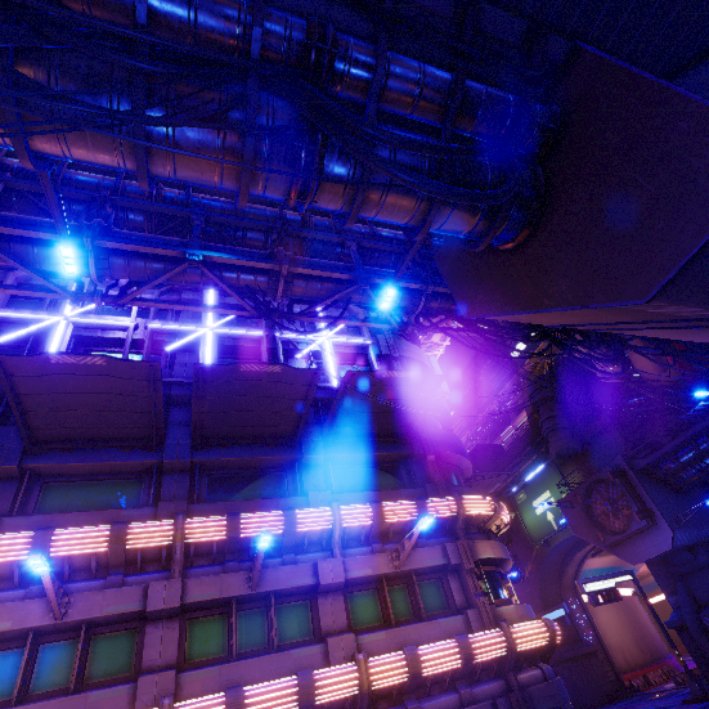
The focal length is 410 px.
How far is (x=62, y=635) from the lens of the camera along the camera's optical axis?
11.2m

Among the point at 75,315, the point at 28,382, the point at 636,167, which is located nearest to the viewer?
the point at 636,167

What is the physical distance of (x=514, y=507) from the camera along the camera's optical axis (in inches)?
1750

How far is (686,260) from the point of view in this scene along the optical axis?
5850 mm

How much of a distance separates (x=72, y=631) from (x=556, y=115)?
17295 mm

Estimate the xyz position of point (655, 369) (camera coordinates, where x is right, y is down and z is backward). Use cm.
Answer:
(3890, 207, -5162)

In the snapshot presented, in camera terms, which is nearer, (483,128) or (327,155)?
(327,155)

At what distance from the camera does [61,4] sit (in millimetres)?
5849

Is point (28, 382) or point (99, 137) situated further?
point (28, 382)

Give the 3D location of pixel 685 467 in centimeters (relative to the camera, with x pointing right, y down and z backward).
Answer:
(2208, 759, -2643)

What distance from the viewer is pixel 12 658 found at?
10.8 metres

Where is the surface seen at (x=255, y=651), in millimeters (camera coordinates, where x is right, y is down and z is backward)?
(-2911, 8819, -12061)

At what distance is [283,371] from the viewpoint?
45.3 ft

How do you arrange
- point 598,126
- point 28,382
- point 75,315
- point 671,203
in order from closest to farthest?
point 671,203 → point 598,126 → point 28,382 → point 75,315

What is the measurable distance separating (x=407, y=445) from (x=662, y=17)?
50.2 ft

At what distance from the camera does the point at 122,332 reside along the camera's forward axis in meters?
18.2

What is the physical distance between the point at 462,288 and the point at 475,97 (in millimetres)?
4655

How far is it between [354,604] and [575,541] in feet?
115

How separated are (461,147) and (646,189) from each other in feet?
9.95

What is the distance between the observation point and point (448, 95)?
24.6 feet

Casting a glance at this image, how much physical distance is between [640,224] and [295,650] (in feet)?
44.6

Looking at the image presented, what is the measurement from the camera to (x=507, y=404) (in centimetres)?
7542

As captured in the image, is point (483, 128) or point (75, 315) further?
point (75, 315)
